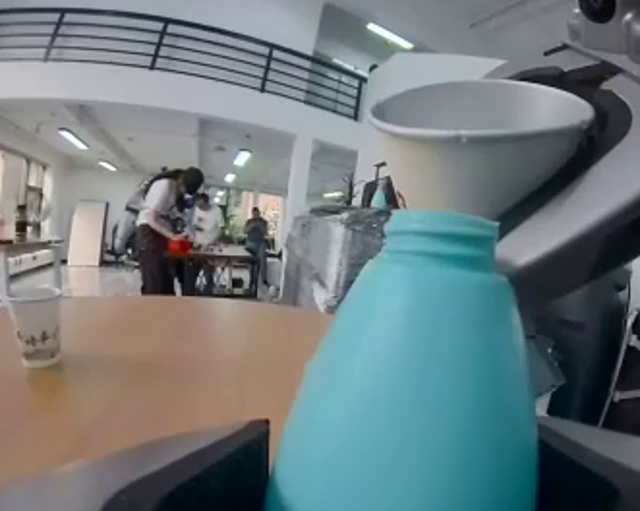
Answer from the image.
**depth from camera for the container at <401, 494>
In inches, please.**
about 2.1 in

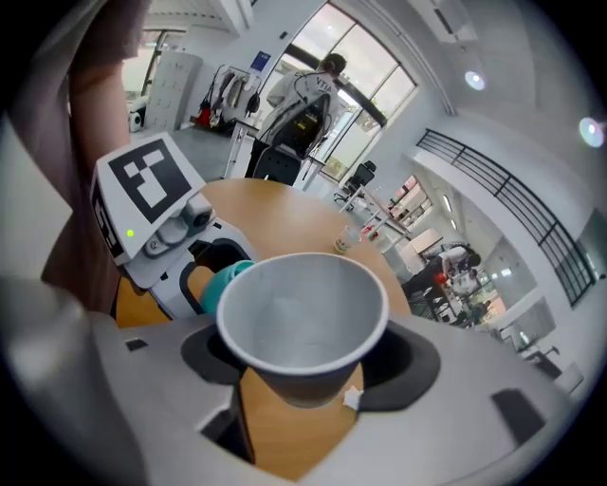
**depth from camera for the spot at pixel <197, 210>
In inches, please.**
about 4.0 in

